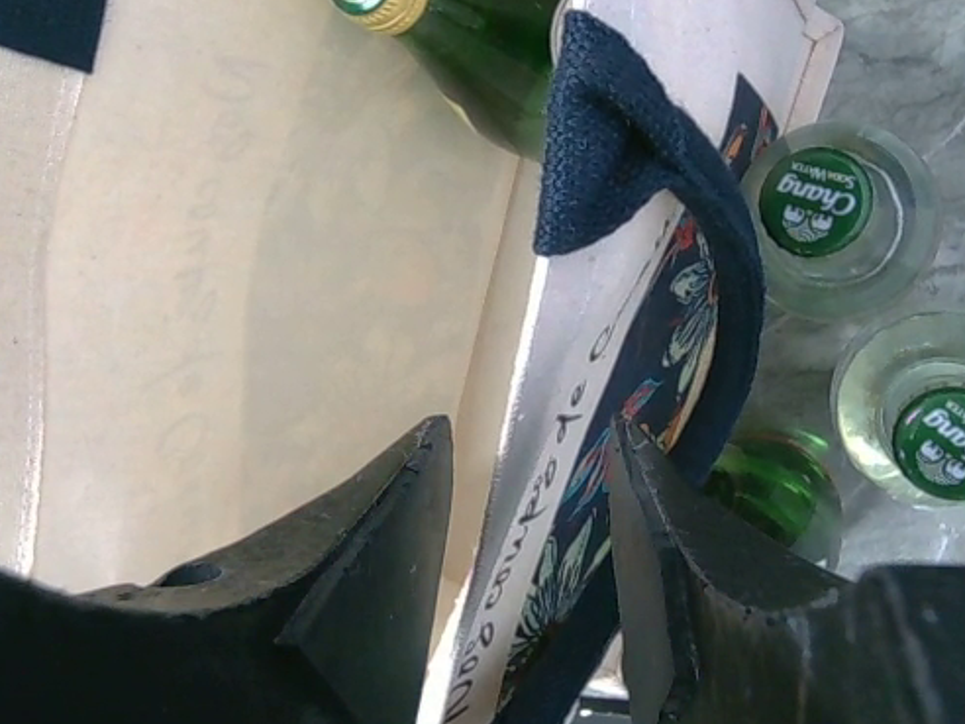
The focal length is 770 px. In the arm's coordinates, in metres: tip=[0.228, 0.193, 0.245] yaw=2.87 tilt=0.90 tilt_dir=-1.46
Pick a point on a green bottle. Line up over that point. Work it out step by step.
Green bottle: at (775, 485)
Spot straight below the gripper: (527, 436)
Offset right in the image ≈ 0.020 m
Offset up in the image ≈ -0.043 m
Image right, in the arm's axes = (cos(yaw), sin(yaw)) = (cos(2.87), sin(2.87)) = (-0.963, 0.268)
Image up, in the arm's axes = (-sin(yaw), cos(yaw)) = (-0.268, -0.963)
Move = offset right · image right + offset up · image up = 0.020 · (-0.963, 0.268) + (-0.043) · (-0.268, -0.963) = (-0.008, 0.047) m
New position = tip + move = (0.228, 0.193) + (-0.008, 0.047) = (0.220, 0.240) m
Length of the move = √((-0.008)² + 0.047²) = 0.048 m
Already lined up (within 0.02 m)? 0.048 ≥ 0.02, so no
